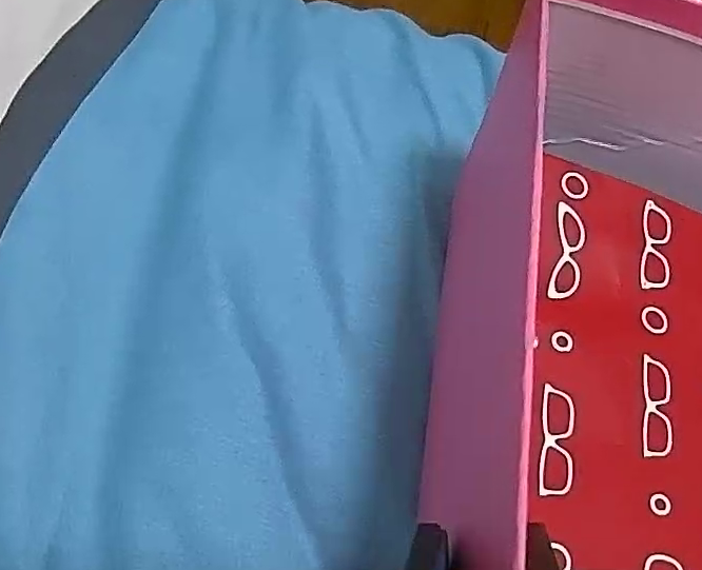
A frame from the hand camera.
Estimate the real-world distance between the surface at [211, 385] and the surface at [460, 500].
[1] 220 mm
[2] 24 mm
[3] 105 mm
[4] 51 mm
3
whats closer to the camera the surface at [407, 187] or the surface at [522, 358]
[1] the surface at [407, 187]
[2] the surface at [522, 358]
2
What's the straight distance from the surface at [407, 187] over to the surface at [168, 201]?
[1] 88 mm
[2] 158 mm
1
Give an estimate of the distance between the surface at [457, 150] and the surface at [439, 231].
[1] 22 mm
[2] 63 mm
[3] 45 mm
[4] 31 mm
3
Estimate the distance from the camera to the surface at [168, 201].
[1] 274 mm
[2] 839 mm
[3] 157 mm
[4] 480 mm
1
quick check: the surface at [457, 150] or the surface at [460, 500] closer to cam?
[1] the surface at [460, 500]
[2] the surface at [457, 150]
1
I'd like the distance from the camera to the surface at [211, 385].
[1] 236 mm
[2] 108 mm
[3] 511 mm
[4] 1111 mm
1
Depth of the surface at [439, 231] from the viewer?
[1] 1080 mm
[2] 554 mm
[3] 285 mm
3
